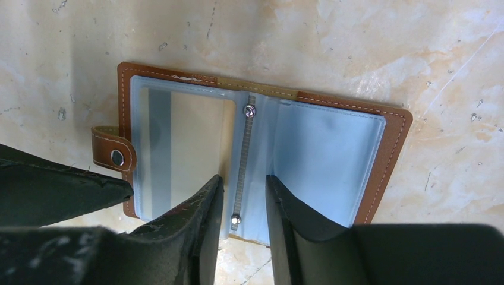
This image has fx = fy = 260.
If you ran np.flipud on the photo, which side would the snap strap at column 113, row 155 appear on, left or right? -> left
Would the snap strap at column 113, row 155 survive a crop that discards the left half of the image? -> no
